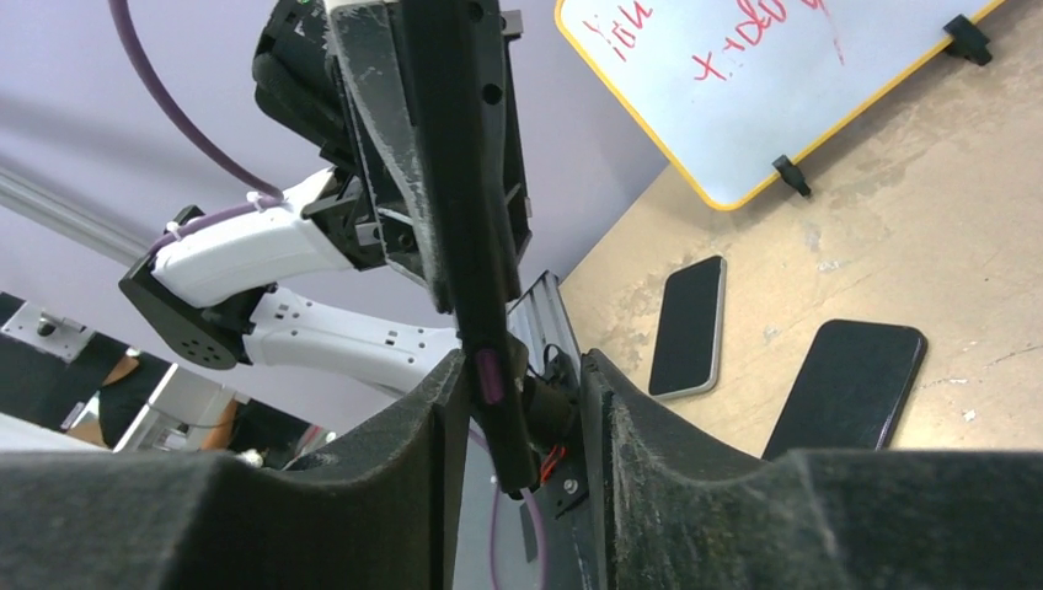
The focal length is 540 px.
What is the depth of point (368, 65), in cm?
19.4
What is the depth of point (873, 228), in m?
0.403
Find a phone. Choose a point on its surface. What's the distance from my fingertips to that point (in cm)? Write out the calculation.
Where the fingertips would meet: at (525, 358), depth ≈ 15.0 cm
Phone: at (852, 386), depth ≈ 34.8 cm
Forward = object depth - fingertip depth = 34.8 - 15.0 = 19.8 cm
Right of the fingertips ≈ 21.3 cm
Down from the fingertips ≈ 3.9 cm
Straight-line distance = √(forward² + right² + down²) = √(19.8² + 21.3² + 3.9²) = 29.3 cm
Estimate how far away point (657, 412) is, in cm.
9.7
